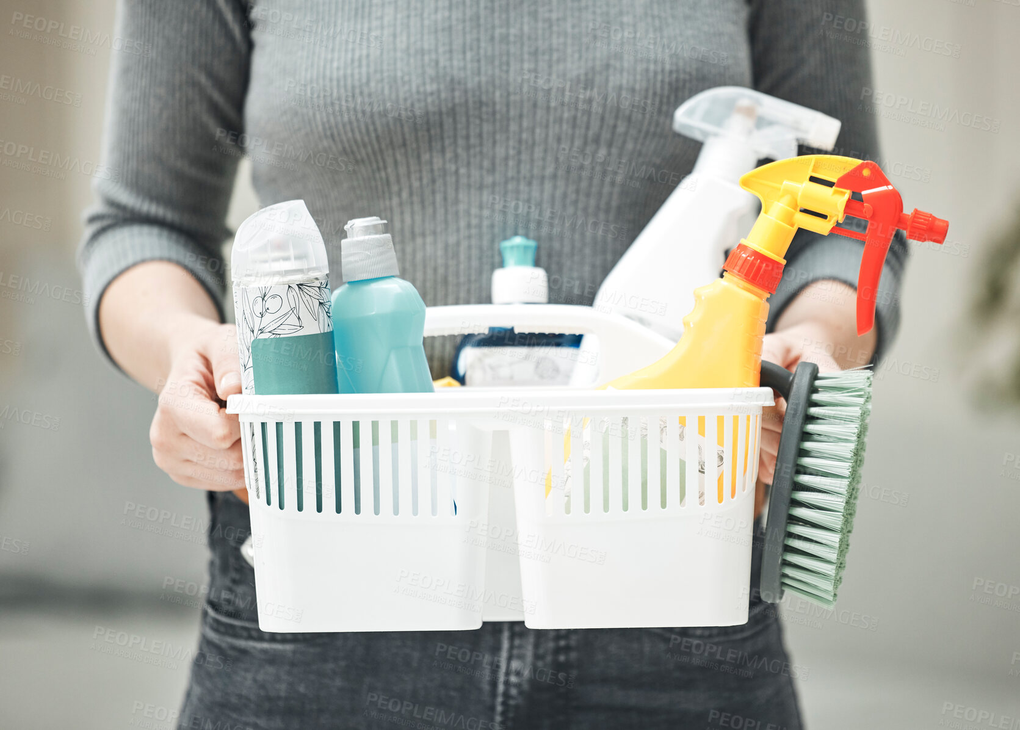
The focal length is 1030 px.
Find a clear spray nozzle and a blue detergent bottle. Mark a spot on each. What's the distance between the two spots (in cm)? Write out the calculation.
Clear spray nozzle: at (755, 121), depth ≈ 66.8 cm
Blue detergent bottle: at (378, 337), depth ≈ 50.1 cm
Difference across the image ≈ 26.5 cm
Depth difference = 66.8 - 50.1 = 16.7 cm
Straight-line distance = √(difference across the image² + depth difference²) = √(26.5² + 16.7²) = 31.3 cm
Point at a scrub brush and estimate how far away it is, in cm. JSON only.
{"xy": [814, 480], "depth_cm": 49.8}
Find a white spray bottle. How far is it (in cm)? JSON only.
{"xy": [702, 207], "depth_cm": 64.8}
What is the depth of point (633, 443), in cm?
48.2
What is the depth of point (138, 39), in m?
0.75
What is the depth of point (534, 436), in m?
0.48
